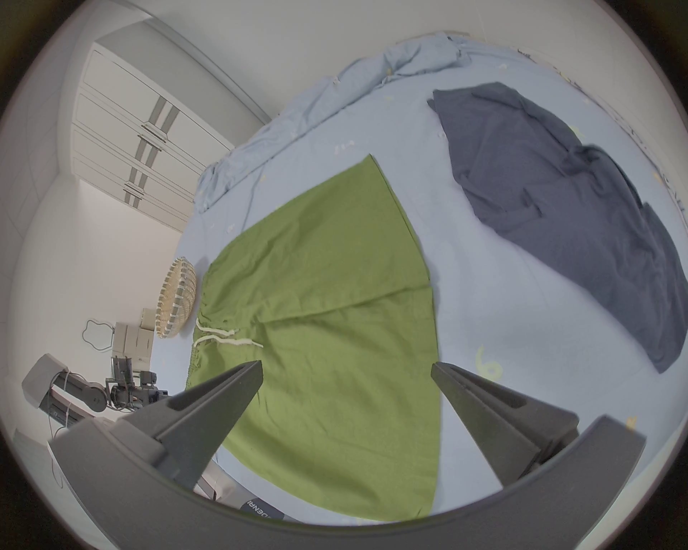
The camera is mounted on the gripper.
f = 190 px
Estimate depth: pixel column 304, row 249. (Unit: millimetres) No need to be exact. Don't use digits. Two hundred eighty-six millimetres.
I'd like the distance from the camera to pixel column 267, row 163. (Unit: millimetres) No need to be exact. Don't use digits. Five hundred sixty-eight millimetres.
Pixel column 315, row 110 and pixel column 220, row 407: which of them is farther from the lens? Pixel column 315, row 110.
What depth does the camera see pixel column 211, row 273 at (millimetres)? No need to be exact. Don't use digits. Four hundred twenty-one millimetres.
